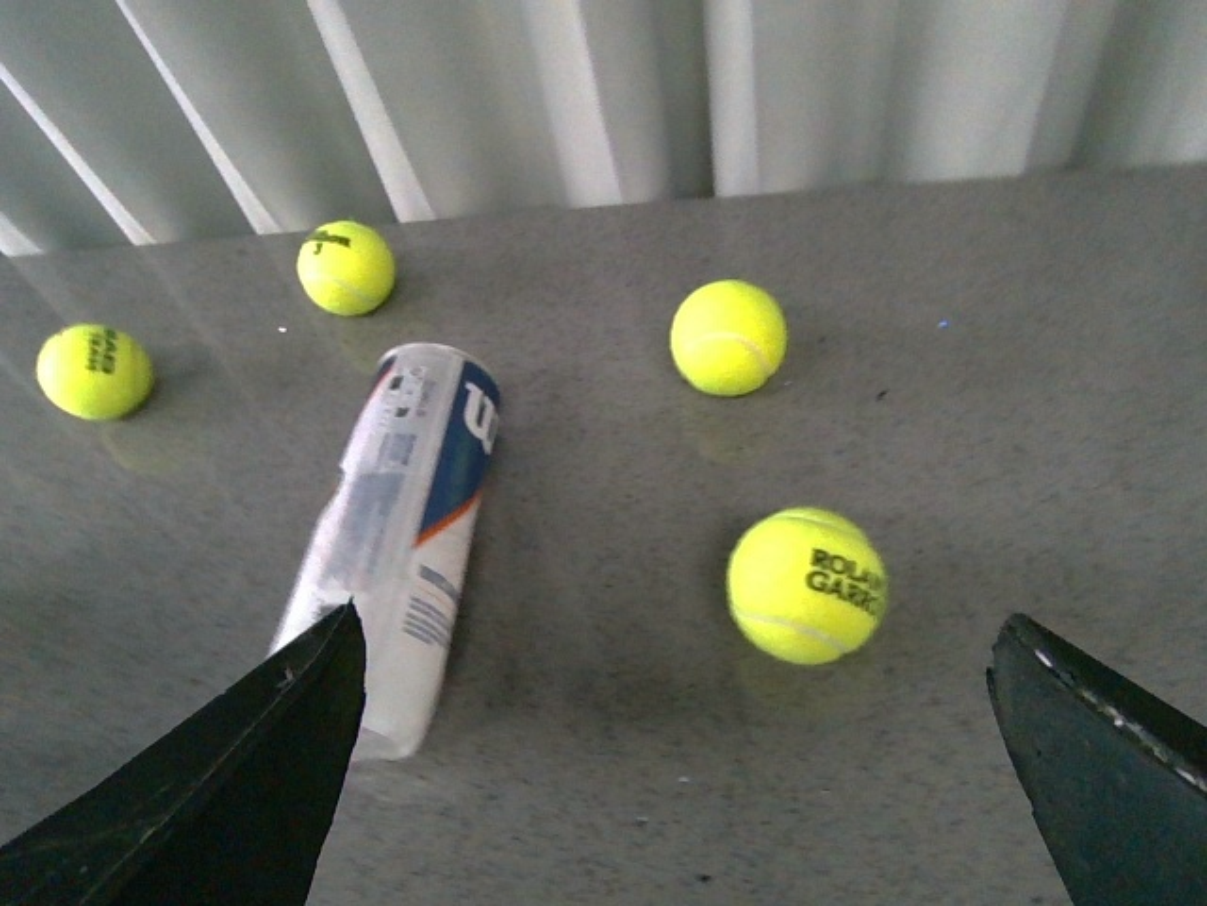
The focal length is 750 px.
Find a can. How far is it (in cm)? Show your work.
Pixel: (387, 552)
Opposite edges: (318, 522), (463, 575)
Size in pixels = √((463 - 318)² + (575 - 522)²) = 154 px
Actual size ≈ 7.4 cm
Distance from the camera = focal length · actual size / size in pixels = 750 · 7.4 / 154 = 36.0 cm
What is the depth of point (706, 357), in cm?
42.3
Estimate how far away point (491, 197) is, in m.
0.655
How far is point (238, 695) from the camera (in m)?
0.080
